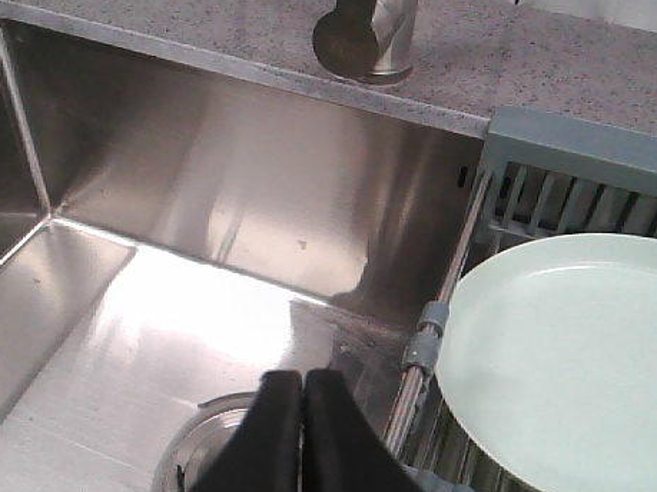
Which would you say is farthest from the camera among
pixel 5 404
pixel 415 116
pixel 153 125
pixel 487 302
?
pixel 153 125

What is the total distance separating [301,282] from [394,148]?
165 millimetres

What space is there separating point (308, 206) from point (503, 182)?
158mm

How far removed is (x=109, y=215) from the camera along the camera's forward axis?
0.642m

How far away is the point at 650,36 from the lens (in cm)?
54.2

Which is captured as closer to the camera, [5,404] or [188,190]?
[5,404]

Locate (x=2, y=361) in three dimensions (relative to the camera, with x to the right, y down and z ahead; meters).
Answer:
(-0.252, 0.089, 0.543)

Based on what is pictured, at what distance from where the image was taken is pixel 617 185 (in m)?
0.431

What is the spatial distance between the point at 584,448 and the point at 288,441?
0.292m

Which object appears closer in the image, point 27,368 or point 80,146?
point 27,368

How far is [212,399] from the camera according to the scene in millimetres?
534

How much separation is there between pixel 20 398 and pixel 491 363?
34.8 centimetres

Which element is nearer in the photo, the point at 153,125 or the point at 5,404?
the point at 5,404

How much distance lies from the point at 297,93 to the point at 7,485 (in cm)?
33.2

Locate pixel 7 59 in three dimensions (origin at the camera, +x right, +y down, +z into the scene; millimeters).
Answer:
(-250, -146, 548)

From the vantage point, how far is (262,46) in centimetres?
52.1

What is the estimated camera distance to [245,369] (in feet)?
1.826

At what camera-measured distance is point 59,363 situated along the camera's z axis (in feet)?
1.796

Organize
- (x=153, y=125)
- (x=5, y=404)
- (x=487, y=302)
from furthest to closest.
(x=153, y=125) → (x=5, y=404) → (x=487, y=302)

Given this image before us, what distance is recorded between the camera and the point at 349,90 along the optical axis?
47.9cm

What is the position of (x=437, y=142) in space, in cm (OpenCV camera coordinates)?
(7.2, -6.9, 47.4)

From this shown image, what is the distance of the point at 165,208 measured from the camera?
61.2 centimetres

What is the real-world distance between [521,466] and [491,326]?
9.0cm
